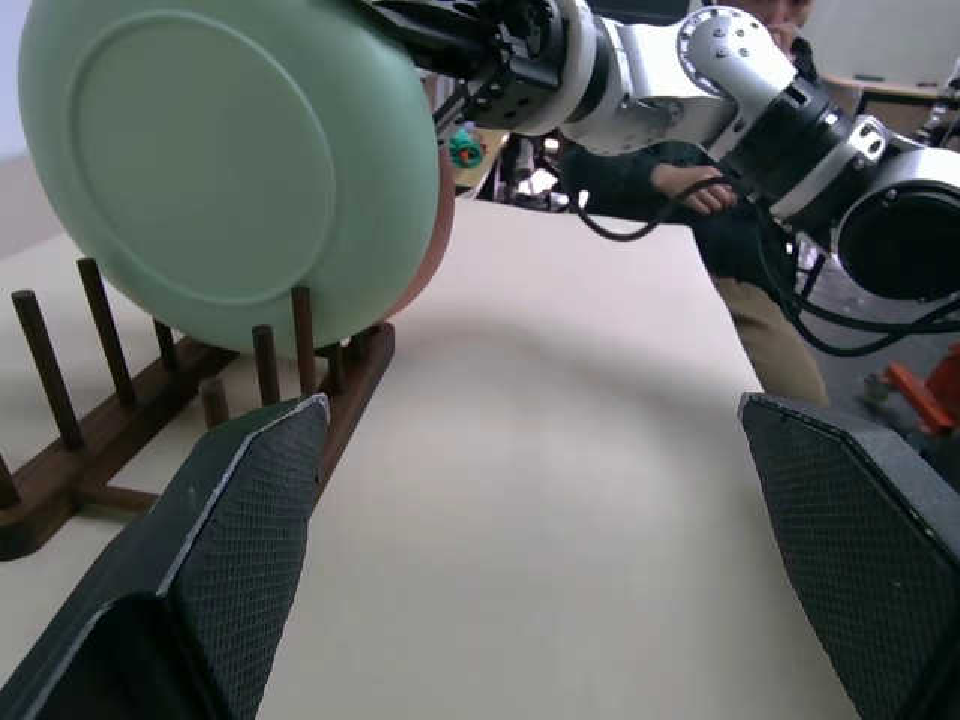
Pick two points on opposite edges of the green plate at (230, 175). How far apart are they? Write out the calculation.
True span ≈ 16.8 cm
Edges: (39, 175), (437, 175)
Span in the image = 437 − 39 = 398 px
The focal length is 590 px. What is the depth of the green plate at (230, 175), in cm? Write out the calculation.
Depth = focal length × true span ÷ span in the image = 590 × 16.8 ÷ 398 = 24.9 cm
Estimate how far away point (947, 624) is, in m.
0.058
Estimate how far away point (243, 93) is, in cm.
22.2
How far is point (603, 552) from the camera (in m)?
0.270
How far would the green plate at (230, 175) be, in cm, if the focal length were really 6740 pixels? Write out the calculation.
Depth = focal length × true span ÷ span in the image = 6740 × 16.8 ÷ 398 = 284.5 cm
